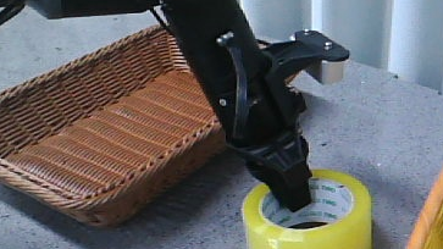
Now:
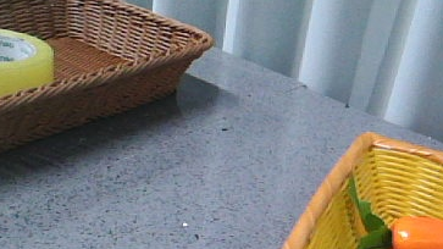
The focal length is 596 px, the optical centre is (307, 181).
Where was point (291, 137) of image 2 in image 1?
[387, 141]
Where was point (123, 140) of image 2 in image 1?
[236, 174]
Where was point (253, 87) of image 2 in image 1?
[345, 88]
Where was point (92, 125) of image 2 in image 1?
[207, 162]
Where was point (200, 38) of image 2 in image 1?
hidden
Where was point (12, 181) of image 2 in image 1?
[153, 233]
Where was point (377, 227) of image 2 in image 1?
out of view
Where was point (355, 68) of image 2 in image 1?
out of view
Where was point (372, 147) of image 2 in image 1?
out of view
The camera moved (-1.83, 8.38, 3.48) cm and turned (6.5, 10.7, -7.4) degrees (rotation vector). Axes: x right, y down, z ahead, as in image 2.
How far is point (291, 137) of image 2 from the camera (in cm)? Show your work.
Same point in image 1: (387, 141)
Lens distortion: small
Without the rotation = (387, 141) rotated by (-6.5, -10.7, 7.4) degrees = (275, 212)
Parallax in y = 212 - 137 = 75 px
Pixels from centre = 212 - 181 = 31 px
Depth = (focal length · move down - pixels from centre · move ahead) / parallax = (596 · 8.38 - 31 · 3.48) / 75 = (4994.48 - 107.88) / 75 = 4886.6 / 75 = 65.2 cm
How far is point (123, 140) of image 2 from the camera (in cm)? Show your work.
Same point in image 1: (236, 174)
Lens distortion: small
Without the rotation = (236, 174) rotated by (-6.5, -10.7, 7.4) degrees = (116, 226)
Parallax in y = 226 - 140 = 86 px
Pixels from centre = 226 - 181 = 45 px
Depth = (focal length · move down - pixels from centre · move ahead) / parallax = (596 · 8.38 - 45 · 3.48) / 86 = (4994.48 - 156.6) / 86 = 4837.88 / 86 = 56.3 cm
